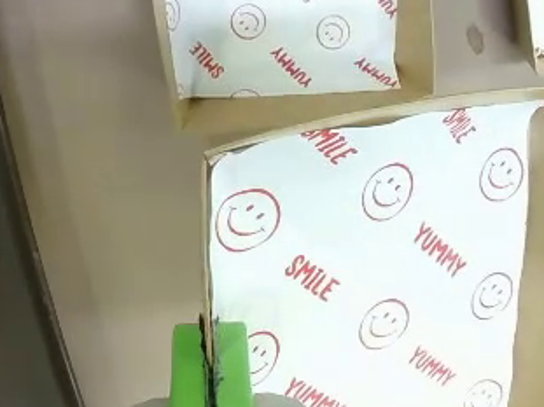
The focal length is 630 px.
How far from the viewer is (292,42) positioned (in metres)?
0.318

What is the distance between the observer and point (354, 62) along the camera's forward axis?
326mm

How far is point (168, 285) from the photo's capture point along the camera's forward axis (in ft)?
1.151

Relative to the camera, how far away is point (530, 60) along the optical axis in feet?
1.055

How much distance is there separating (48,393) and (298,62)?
243 mm

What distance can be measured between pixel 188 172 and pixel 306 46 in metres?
0.091

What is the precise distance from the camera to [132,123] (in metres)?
0.317

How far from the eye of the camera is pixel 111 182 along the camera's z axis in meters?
0.325

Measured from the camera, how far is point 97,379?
363mm

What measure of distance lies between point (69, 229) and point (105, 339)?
72 millimetres

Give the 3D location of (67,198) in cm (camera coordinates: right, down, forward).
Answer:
(-10.8, -0.2, 32.4)

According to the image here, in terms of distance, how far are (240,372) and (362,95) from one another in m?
0.231

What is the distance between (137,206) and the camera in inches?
13.08

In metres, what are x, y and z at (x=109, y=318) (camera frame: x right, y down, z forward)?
(-0.092, 0.067, 0.351)

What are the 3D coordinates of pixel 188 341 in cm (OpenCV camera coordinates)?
(-1.8, 3.0, 13.6)

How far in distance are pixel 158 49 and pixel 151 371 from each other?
189 mm

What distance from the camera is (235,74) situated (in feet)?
1.042
